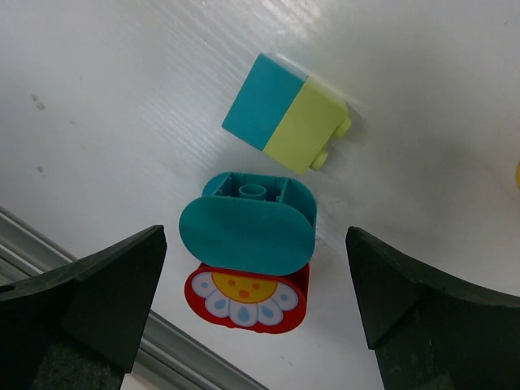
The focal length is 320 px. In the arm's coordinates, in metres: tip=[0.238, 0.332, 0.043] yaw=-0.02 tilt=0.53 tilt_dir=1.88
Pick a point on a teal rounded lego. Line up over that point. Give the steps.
Teal rounded lego: at (252, 223)
Where the gripper would land: (254, 233)
Error right in the image: about 0.002 m
Error up in the image: about 0.010 m
Image right, in the arm's axes = (cos(yaw), sin(yaw)) = (cos(-0.02), sin(-0.02)) = (1.000, -0.020)
Image up, in the arm's axes = (-sin(yaw), cos(yaw)) = (0.020, 1.000)
Move = error right * image right + error up * image up = 0.002 * (1.000, -0.020) + 0.010 * (0.020, 1.000) = (0.002, 0.010) m
Target = tip + move = (0.238, 0.332) + (0.002, 0.010) = (0.240, 0.342) m
Distance to move = sqrt(0.002^2 + 0.010^2) = 0.010 m
Lined up already (within 0.02 m)? 0.010 < 0.02, so yes
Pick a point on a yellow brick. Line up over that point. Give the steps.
Yellow brick: at (317, 111)
Where the gripper would land: (254, 233)
Error right in the image: about 0.027 m
Error up in the image: about 0.058 m
Image right, in the arm's axes = (cos(yaw), sin(yaw)) = (cos(-0.02), sin(-0.02)) = (1.000, -0.020)
Image up, in the arm's axes = (-sin(yaw), cos(yaw)) = (0.020, 1.000)
Move = error right * image right + error up * image up = 0.027 * (1.000, -0.020) + 0.058 * (0.020, 1.000) = (0.028, 0.057) m
Target = tip + move = (0.238, 0.332) + (0.028, 0.057) = (0.266, 0.389) m
Distance to move = sqrt(0.028^2 + 0.057^2) = 0.064 m
Lined up already (within 0.02 m)? 0.064 >= 0.02, so no
